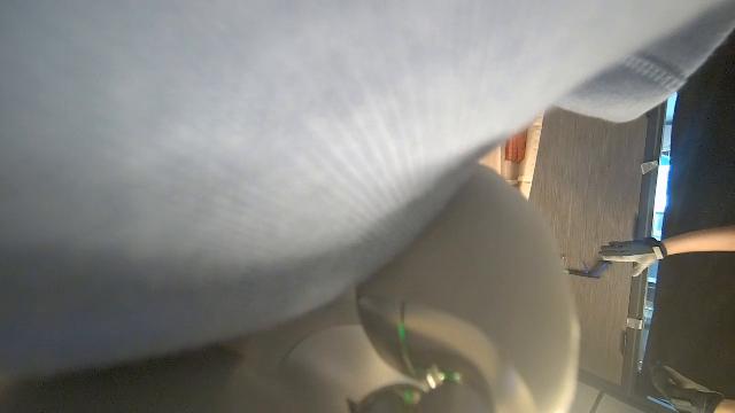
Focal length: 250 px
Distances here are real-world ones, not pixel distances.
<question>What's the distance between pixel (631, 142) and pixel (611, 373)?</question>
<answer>141 centimeters</answer>
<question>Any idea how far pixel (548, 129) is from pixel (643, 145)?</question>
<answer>52 centimeters</answer>
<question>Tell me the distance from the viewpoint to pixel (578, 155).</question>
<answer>178 centimeters</answer>
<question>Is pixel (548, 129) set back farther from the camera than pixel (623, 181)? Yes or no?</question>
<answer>yes</answer>
